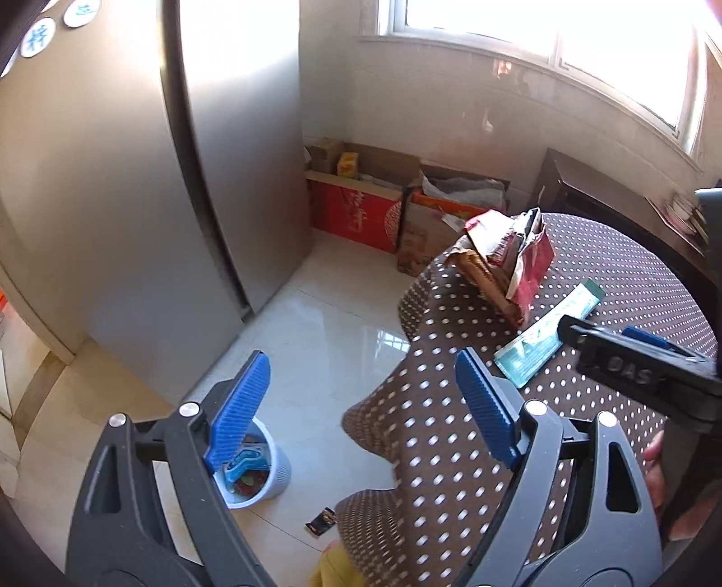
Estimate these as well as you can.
How far does point [451, 336] lie from the point of view of this shot? Answer: ~7.3in.
Distance of point [520, 307] from the lens? Answer: ~6.6in.
depth from camera for point [523, 283] Answer: ~7.3in.
What's the camera depth reading for point [225, 329]? Answer: ~33.8in.
Which of point [299, 438] or point [383, 415] is the shorter distance from the camera? Answer: Point [383, 415].
So how far is point [383, 415] from point [520, 307]? Answer: ~4.5in.
what depth is point [430, 132] at Answer: ~40.7in.
Please give distance of point [430, 132] from point [225, 329]. Answer: ~43.3in.
